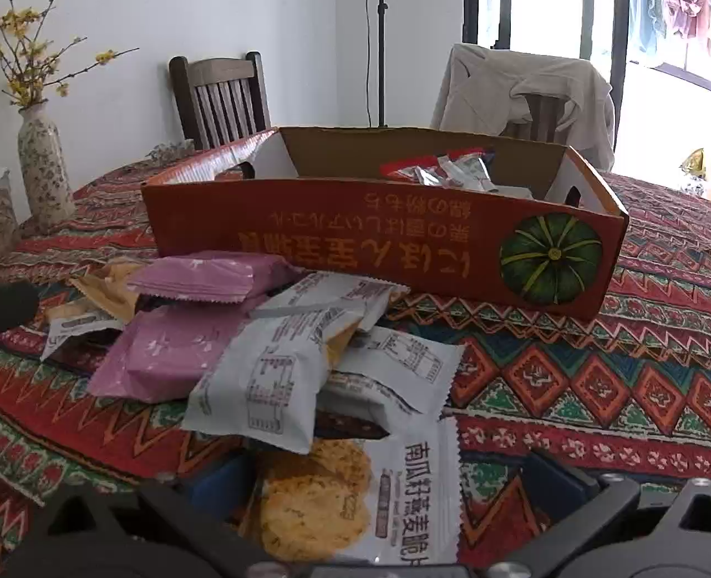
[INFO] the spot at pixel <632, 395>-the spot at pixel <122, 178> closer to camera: the spot at pixel <632, 395>
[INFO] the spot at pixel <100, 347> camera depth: 227mm
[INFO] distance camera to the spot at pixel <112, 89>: 682mm
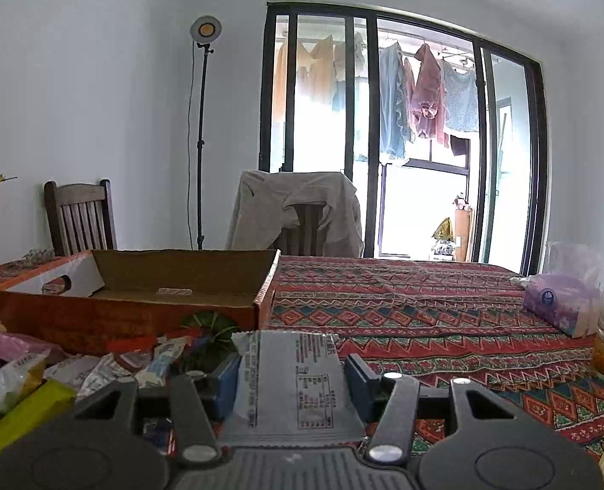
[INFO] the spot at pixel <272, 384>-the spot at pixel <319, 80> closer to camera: the spot at pixel <272, 384>
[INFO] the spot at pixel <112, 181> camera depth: 1252mm
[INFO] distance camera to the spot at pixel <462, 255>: 3642mm
